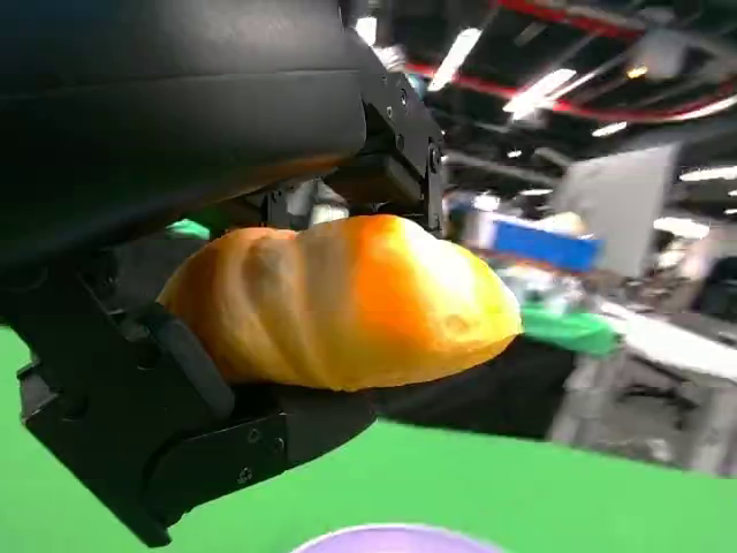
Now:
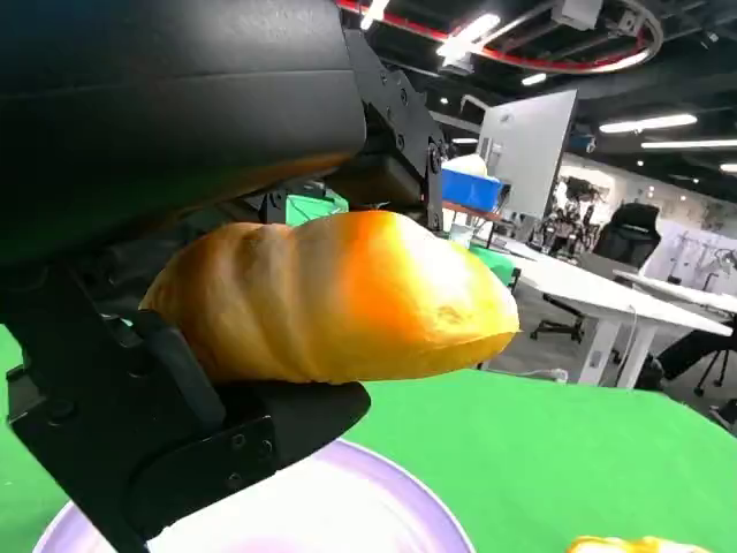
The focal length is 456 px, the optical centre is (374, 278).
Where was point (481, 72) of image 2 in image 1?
[553, 125]
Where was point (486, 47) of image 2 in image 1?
[558, 101]
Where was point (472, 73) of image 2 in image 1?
[543, 126]
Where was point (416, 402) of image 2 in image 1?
[538, 492]
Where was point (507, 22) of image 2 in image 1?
[580, 76]
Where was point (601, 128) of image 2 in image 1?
[682, 177]
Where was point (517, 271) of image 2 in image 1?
[621, 337]
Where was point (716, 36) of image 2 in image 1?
out of view
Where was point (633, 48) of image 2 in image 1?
[720, 95]
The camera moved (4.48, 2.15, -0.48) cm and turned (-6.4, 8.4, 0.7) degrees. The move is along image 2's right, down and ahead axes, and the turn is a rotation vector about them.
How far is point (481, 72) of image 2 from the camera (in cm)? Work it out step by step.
In image 1: (553, 125)
Lens distortion: small
Corrected for the turn = (553, 125) rotated by (6.4, -8.4, -0.7) degrees = (483, 73)
Shift in x = 483 − 481 = 2 px, too small to triangulate
Depth ≈ 583.6 cm
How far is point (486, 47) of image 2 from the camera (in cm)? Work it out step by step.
In image 1: (558, 101)
Lens distortion: small
Corrected for the turn = (558, 101) rotated by (6.4, -8.4, -0.7) degrees = (489, 48)
Shift in x = 489 − 486 = 3 px, too small to triangulate
Depth ≈ 551.9 cm
